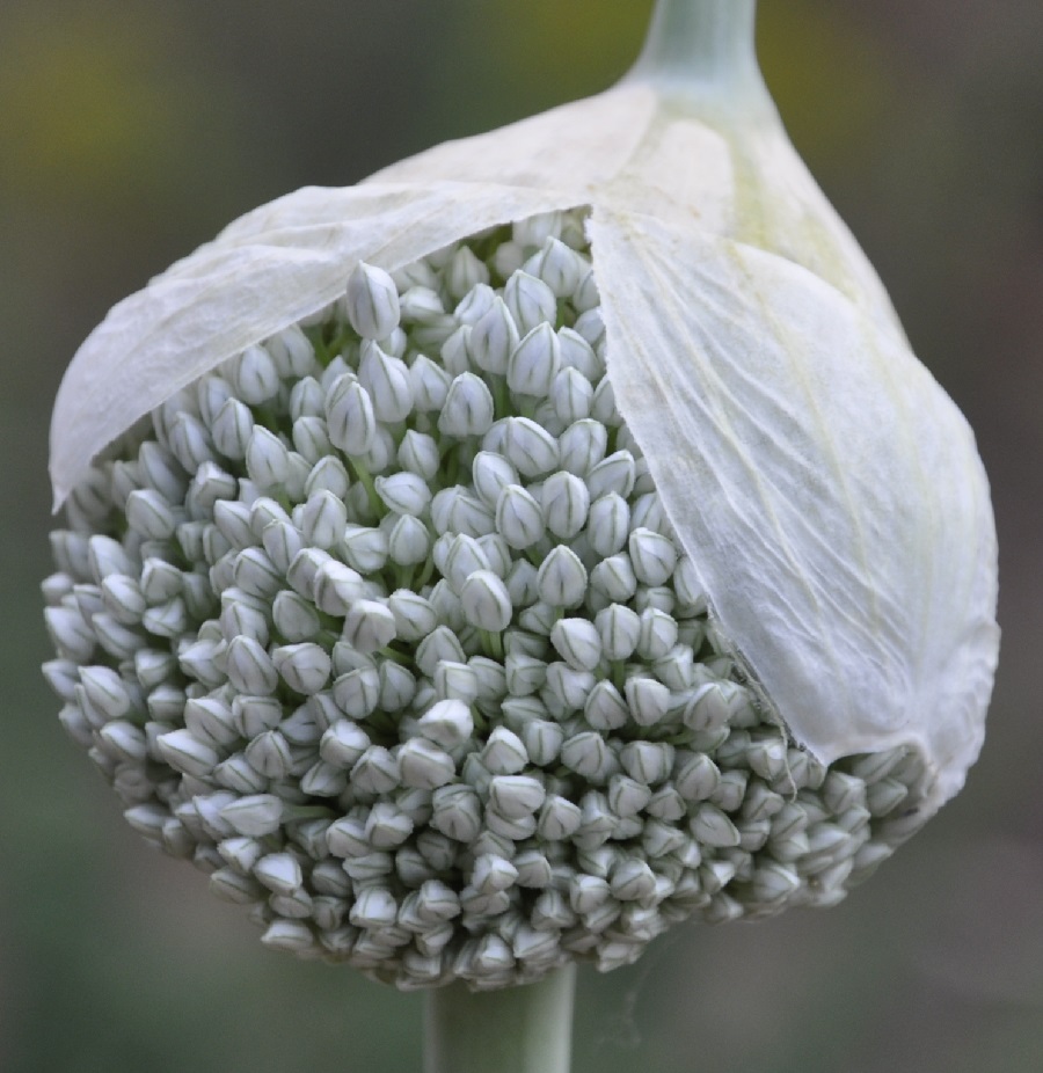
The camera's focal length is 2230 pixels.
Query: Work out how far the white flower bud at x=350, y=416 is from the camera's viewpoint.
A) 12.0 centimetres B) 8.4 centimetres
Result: A) 12.0 centimetres
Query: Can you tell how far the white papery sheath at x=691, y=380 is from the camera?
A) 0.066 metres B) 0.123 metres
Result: B) 0.123 metres
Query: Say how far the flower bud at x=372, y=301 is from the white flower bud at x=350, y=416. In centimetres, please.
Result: 0.7 centimetres.
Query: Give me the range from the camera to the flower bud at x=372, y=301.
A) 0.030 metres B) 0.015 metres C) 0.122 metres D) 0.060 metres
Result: C) 0.122 metres
